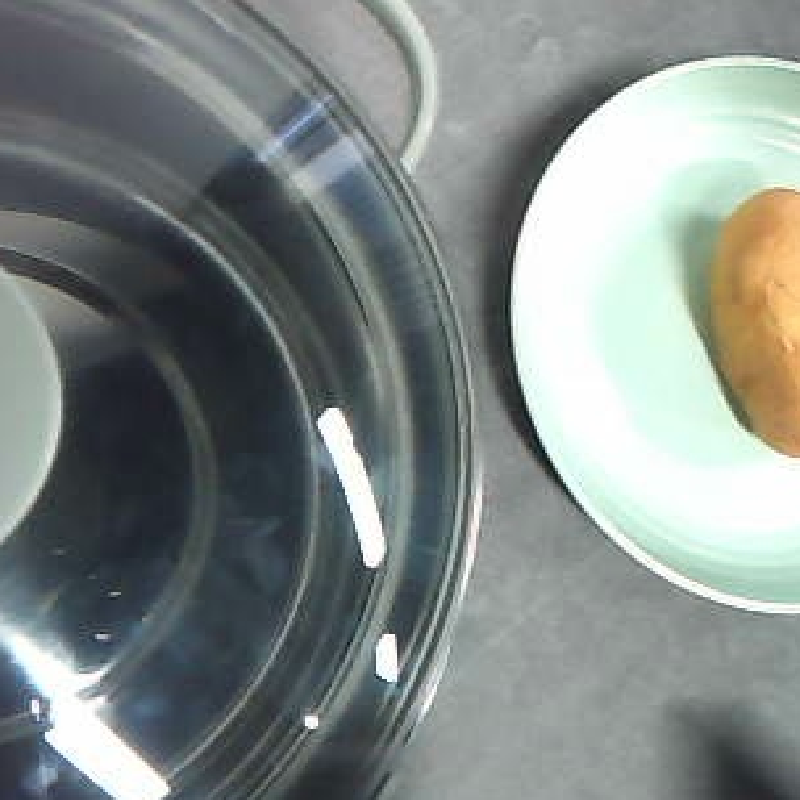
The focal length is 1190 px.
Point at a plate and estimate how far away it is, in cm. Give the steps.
Location: (759, 530)
Edge pixels: (767, 59), (767, 609)
Apparent size = 609 - 59 = 550 px
True size ≈ 20.3 cm
Distance = focal length * true size / apparent size = 1190 * 20.3 / 550 = 43.9 cm
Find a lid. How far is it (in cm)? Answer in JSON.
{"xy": [27, 361], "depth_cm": 21.1}
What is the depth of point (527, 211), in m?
0.413
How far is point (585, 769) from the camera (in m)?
0.411
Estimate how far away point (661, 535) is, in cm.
42.9
